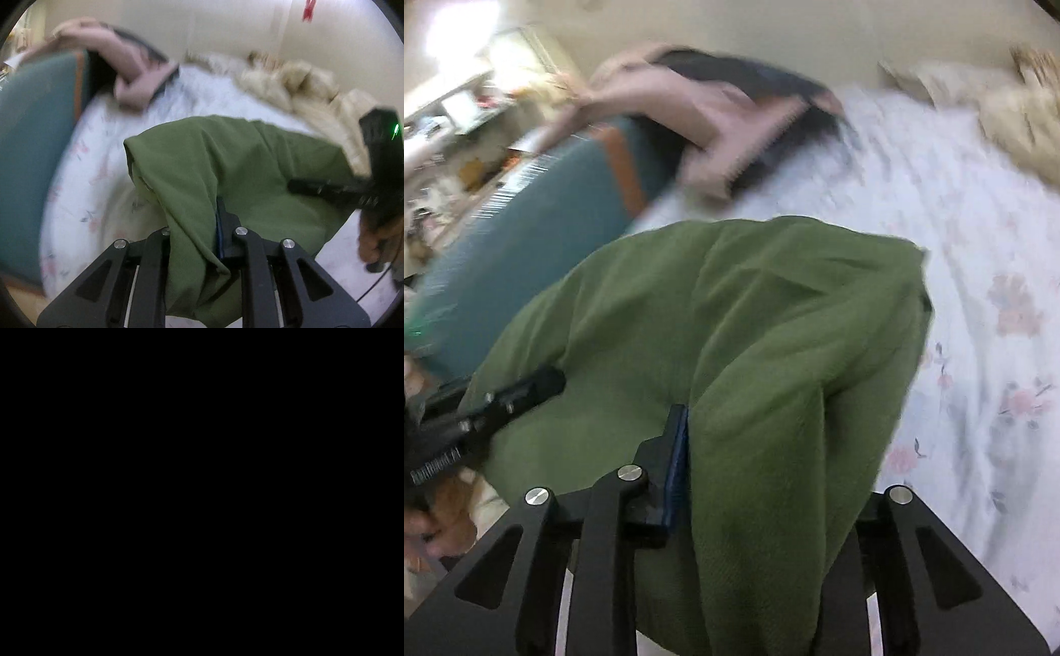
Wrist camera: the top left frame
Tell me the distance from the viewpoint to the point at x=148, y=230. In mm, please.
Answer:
175mm
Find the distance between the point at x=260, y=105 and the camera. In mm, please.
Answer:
604mm
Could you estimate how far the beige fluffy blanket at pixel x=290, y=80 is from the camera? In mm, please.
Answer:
604mm
